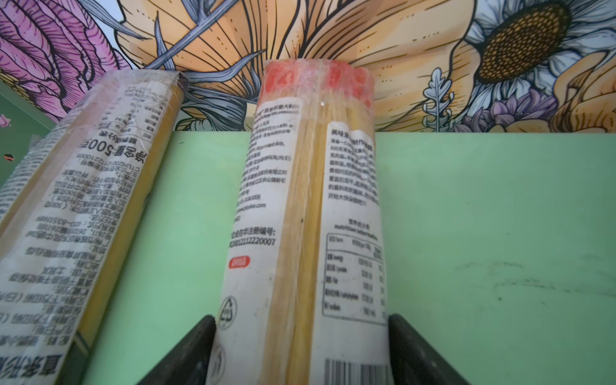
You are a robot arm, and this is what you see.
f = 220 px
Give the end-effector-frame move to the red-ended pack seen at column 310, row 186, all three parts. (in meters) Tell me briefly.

Travel 0.005 m right, 0.049 m up and 0.032 m forward.

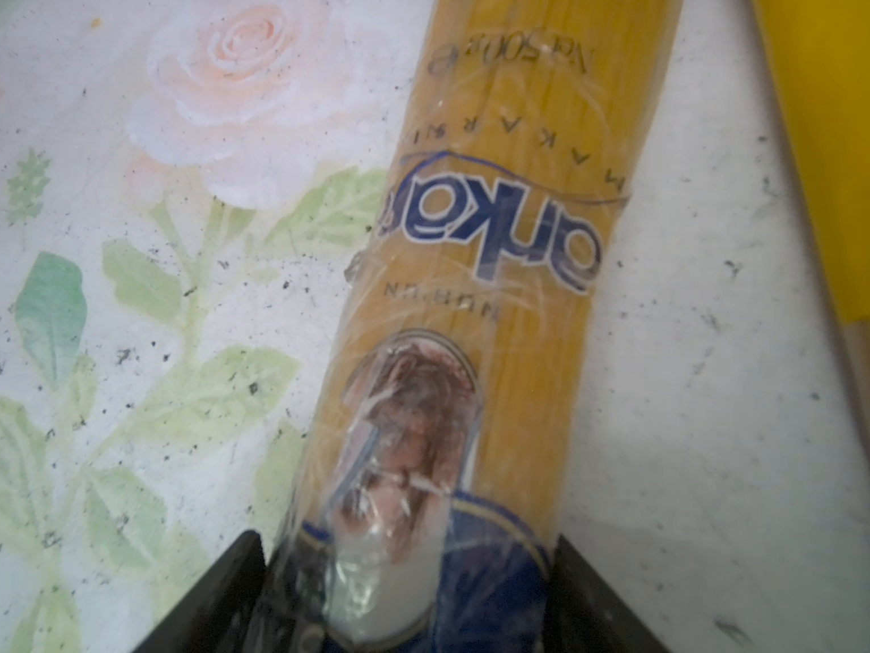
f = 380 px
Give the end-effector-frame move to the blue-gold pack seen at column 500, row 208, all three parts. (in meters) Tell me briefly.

Travel 0.023 m right, 0.073 m up and 0.021 m forward.

